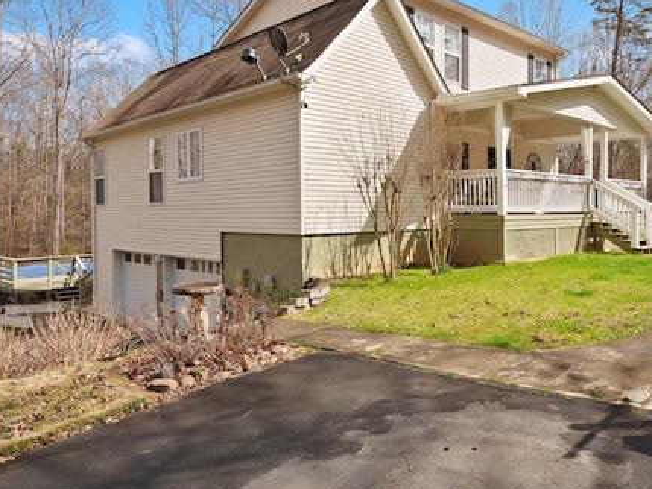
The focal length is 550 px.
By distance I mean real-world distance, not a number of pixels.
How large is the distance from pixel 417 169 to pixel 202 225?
18.0ft

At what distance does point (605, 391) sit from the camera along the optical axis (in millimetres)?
4672

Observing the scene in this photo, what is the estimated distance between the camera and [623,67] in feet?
104

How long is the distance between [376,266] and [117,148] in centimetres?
985

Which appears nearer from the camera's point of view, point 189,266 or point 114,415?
point 114,415

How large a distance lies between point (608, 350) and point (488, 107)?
8.10m

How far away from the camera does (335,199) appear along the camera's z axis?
11.7 m

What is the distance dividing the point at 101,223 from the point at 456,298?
13.9 metres

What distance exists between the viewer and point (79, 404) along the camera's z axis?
4957mm

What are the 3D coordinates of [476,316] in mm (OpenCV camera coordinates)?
(2186, 1039, 7901)

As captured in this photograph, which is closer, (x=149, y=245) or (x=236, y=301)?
(x=236, y=301)

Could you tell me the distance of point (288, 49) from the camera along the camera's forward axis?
1196 centimetres

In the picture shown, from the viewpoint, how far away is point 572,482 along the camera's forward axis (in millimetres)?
3232

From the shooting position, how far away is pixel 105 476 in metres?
3.76

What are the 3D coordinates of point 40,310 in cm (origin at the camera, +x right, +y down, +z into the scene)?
(-1090, 249, 2158)

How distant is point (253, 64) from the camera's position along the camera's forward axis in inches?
473

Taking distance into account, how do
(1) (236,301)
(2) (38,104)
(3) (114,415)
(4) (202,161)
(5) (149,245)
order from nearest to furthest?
(3) (114,415), (1) (236,301), (4) (202,161), (5) (149,245), (2) (38,104)

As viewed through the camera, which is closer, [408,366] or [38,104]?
[408,366]

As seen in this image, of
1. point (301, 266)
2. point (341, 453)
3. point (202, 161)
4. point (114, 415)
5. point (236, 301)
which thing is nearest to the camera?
point (341, 453)

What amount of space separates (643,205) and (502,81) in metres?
6.64

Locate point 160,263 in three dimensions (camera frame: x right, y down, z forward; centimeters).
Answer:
(-474, 52, 1599)

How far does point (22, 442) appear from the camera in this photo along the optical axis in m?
4.31

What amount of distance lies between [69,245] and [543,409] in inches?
1531
